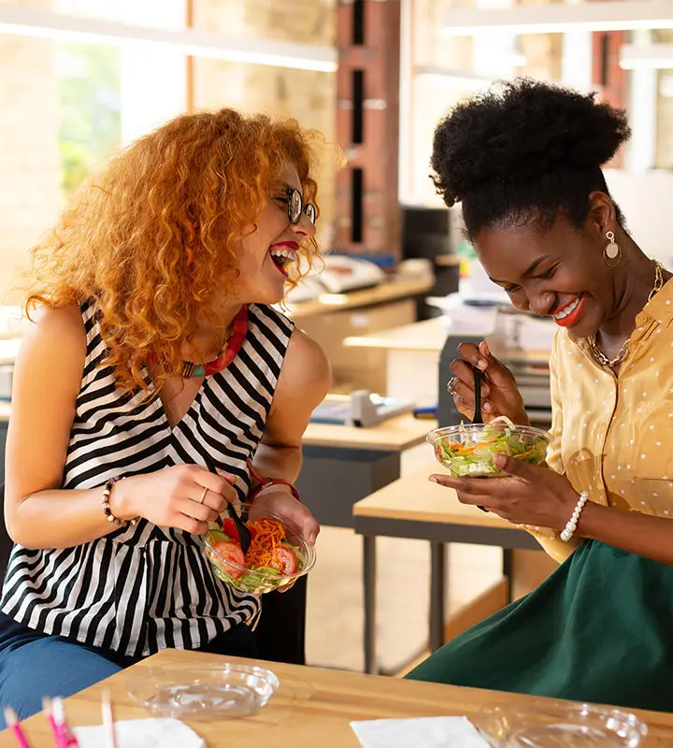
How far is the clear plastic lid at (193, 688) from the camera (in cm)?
188.3
